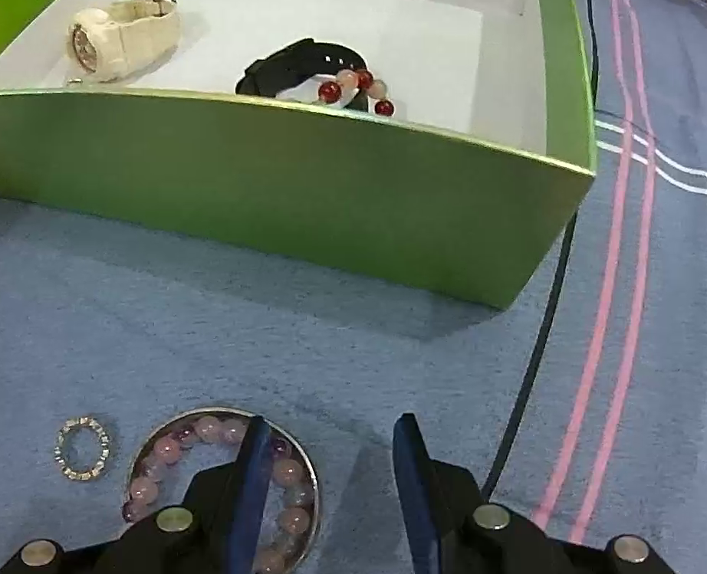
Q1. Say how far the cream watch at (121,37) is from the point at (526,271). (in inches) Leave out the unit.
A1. 8.3

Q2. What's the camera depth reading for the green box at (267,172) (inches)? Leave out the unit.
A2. 4.9

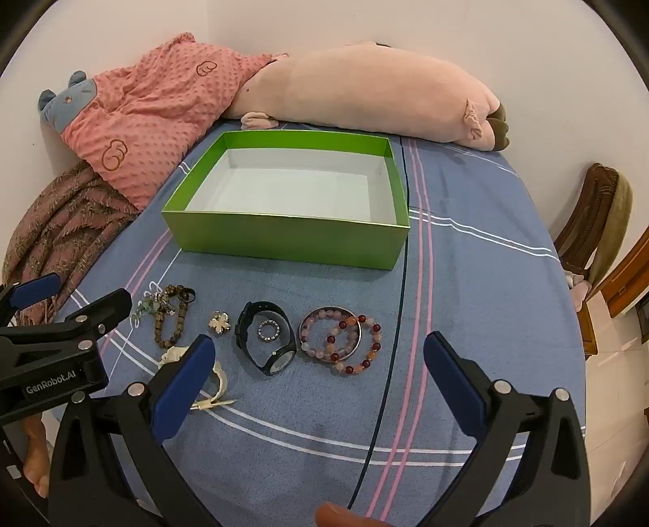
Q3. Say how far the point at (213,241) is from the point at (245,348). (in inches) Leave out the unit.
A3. 5.2

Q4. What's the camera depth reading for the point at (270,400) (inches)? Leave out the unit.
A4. 7.9

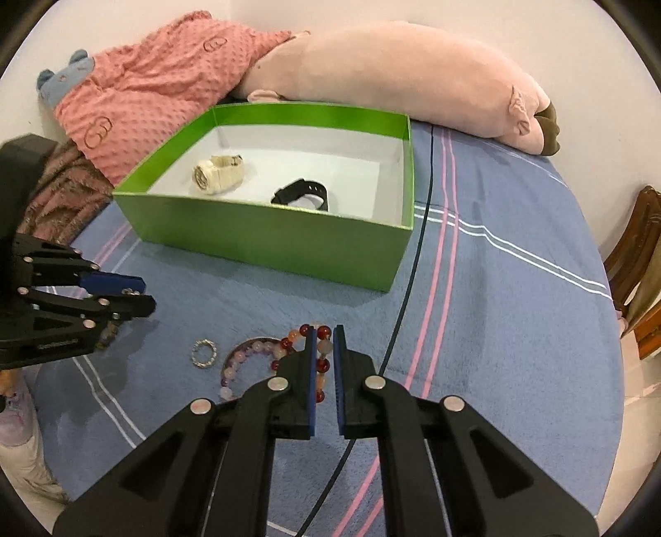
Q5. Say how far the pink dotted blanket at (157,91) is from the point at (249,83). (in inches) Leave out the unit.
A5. 8.0

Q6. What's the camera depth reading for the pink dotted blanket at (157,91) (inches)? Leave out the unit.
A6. 12.5

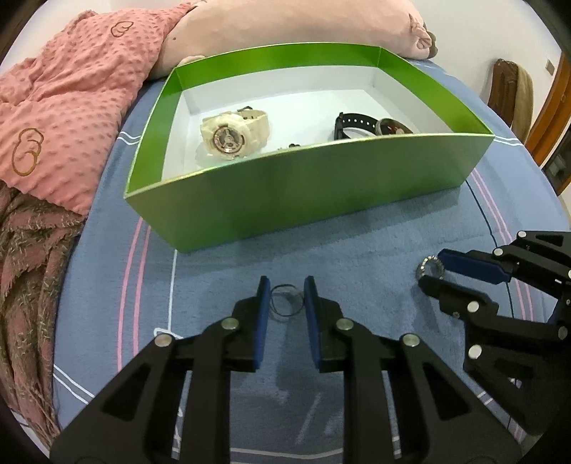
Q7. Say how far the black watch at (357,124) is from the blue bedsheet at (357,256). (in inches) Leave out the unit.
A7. 5.6

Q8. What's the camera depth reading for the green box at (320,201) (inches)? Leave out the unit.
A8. 5.3

